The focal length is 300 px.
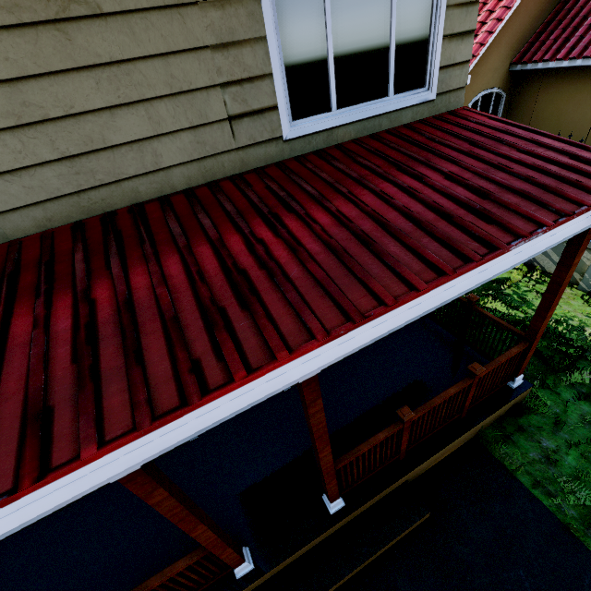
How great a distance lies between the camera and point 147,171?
256 cm

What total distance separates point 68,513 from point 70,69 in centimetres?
518

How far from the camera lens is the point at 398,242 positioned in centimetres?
211

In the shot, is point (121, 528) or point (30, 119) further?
point (121, 528)

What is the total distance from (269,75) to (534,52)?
43.8 feet

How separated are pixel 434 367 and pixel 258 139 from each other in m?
4.31

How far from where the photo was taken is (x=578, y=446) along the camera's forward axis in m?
4.05

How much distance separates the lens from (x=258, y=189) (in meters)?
2.70

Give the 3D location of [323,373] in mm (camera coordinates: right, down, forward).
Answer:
(491, 1362, 5156)

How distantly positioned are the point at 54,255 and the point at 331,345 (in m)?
2.18

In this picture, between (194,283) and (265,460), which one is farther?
(265,460)

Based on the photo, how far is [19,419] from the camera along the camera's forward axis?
1.42m

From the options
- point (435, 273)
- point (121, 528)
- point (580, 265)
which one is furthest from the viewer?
point (580, 265)

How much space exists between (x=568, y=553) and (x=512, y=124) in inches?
189

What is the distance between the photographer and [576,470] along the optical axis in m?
3.86

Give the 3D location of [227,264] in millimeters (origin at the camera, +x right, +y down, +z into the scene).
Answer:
(-466, -212, 2029)

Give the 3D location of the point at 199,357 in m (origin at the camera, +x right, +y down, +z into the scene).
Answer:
(-0.52, 0.33, 1.59)

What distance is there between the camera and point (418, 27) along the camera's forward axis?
3049mm

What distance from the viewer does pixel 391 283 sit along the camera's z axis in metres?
1.85

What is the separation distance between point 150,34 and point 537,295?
7.71m

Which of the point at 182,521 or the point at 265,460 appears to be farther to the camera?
the point at 265,460

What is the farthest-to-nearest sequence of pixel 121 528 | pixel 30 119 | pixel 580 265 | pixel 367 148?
pixel 580 265, pixel 121 528, pixel 367 148, pixel 30 119

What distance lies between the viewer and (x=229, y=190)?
2713 millimetres
